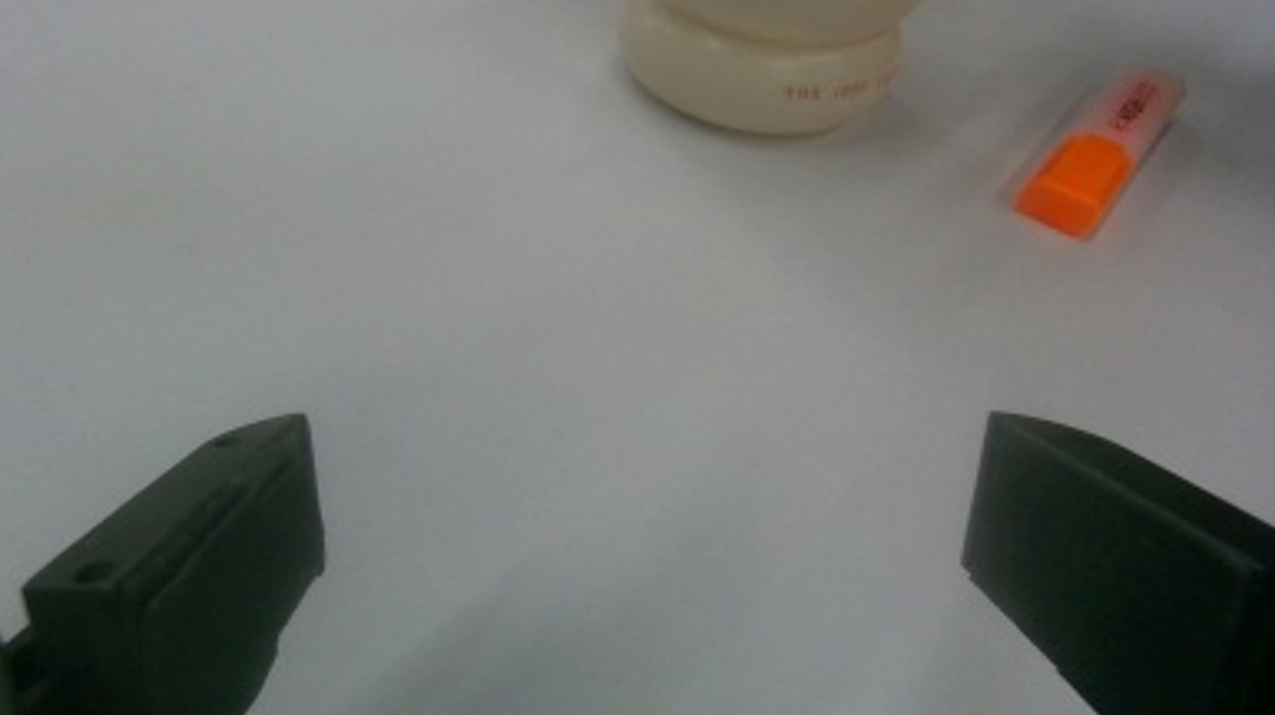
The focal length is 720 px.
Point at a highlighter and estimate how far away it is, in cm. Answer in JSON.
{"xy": [1068, 196], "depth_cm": 22.4}
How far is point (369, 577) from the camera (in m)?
0.141
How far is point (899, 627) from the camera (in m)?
0.143
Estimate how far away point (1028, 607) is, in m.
0.082
